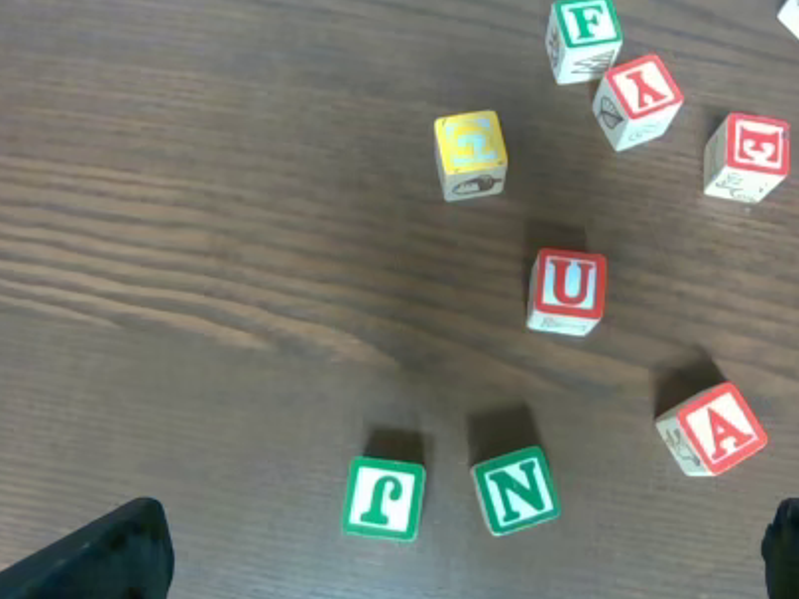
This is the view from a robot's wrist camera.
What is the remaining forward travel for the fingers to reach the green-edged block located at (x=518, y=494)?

Approximately 13 centimetres.

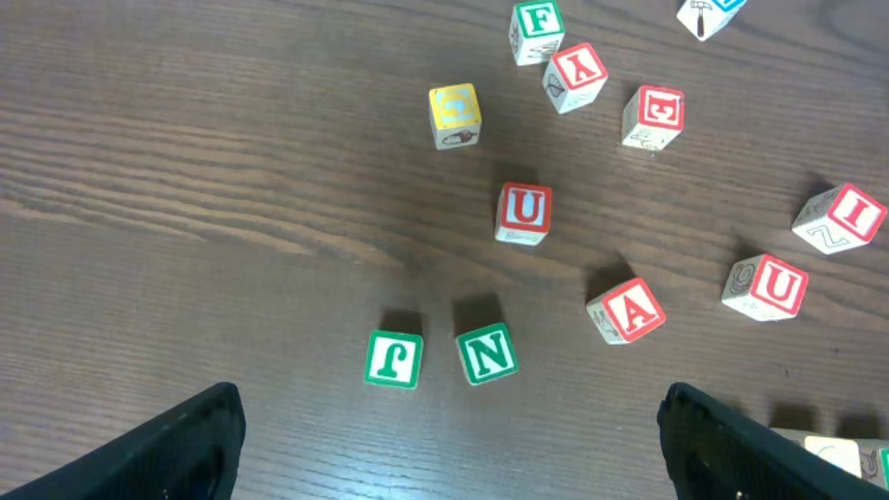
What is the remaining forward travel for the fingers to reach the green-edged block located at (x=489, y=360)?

Approximately 13 centimetres.

